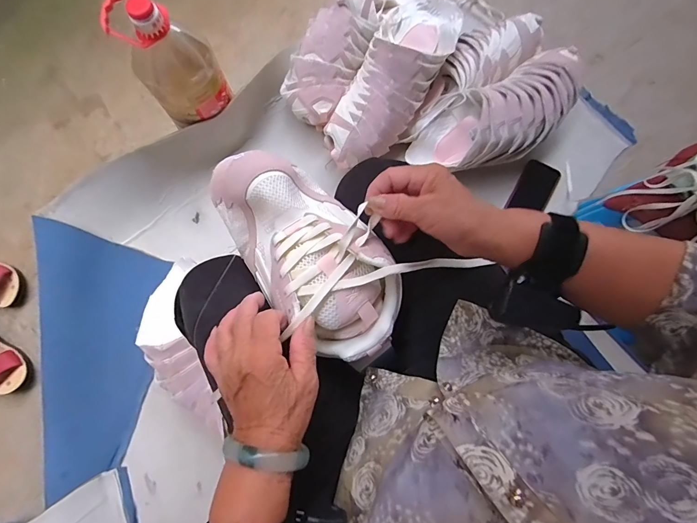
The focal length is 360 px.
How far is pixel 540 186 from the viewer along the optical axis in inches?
33.65

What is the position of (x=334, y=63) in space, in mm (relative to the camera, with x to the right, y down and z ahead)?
(-32, -457, 810)

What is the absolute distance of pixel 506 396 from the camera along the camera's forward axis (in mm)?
242

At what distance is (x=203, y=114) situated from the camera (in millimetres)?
736

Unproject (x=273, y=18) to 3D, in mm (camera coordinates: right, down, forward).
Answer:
(-219, -704, 1012)

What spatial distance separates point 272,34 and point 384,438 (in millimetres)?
1097

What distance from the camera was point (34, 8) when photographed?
98.8 centimetres

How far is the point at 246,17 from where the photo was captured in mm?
1020

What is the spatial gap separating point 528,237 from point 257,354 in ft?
0.75

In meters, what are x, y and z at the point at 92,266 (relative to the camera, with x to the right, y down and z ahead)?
(-0.558, 0.009, 0.773)

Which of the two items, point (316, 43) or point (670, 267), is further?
point (316, 43)

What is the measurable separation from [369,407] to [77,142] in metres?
0.99

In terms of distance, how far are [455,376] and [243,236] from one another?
9.71 inches

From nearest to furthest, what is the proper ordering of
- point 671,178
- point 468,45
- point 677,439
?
point 677,439, point 671,178, point 468,45

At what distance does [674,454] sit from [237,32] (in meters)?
1.23

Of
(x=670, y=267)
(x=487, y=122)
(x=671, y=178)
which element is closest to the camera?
(x=670, y=267)

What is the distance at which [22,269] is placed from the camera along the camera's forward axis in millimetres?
816

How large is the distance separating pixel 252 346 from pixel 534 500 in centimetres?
20.5

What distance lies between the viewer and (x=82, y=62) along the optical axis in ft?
3.10

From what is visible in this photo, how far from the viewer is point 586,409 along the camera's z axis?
0.717ft

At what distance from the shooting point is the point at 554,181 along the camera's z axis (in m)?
0.87

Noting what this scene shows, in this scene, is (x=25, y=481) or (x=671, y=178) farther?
(x=25, y=481)

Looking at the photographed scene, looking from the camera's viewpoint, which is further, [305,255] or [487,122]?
[487,122]
